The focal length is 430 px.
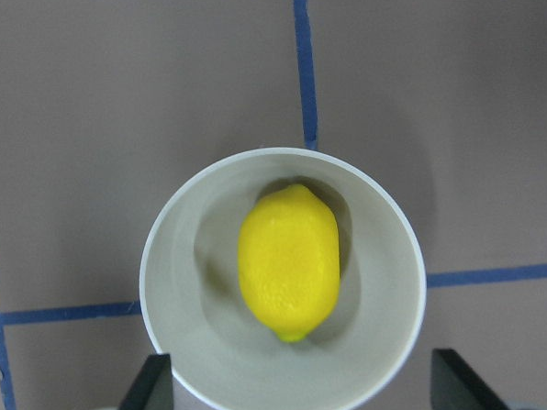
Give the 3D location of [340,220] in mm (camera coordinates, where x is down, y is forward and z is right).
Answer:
(10, 281, 44)

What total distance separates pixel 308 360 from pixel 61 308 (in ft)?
0.59

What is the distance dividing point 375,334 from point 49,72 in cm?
27.3

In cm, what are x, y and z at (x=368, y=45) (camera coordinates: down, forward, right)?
(-10.4, 27.8, 6.2)

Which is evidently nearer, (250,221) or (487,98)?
(250,221)

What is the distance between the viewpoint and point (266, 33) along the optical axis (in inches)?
11.02

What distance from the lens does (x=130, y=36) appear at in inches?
11.16

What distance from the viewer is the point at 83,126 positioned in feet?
0.95

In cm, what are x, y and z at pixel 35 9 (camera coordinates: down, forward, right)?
(-13.2, 28.4, -16.0)

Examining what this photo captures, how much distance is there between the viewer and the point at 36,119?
0.29 meters

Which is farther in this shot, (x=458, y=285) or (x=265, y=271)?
(x=458, y=285)

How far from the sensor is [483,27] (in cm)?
27.4

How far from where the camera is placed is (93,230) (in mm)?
297

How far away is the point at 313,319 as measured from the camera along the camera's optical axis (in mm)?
245

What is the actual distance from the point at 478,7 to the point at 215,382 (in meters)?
0.28

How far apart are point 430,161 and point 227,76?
146 millimetres

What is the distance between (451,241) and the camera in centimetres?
28.9

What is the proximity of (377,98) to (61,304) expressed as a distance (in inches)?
10.32

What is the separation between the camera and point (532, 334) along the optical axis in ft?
0.96

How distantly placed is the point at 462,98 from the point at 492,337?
163 millimetres

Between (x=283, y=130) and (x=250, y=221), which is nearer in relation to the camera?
(x=250, y=221)
